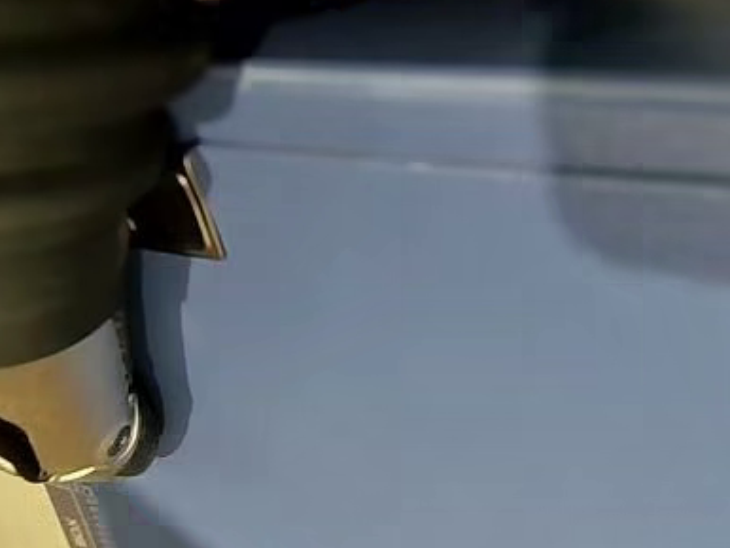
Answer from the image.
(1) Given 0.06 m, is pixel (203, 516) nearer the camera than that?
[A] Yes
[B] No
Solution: [B] No
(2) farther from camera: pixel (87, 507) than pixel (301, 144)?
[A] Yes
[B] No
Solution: [A] Yes
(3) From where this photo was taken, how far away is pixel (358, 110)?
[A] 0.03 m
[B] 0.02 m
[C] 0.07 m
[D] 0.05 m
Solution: [C] 0.07 m
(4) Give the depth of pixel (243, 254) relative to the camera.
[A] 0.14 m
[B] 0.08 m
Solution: [B] 0.08 m
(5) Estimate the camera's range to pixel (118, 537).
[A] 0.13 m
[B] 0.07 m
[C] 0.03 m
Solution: [A] 0.13 m
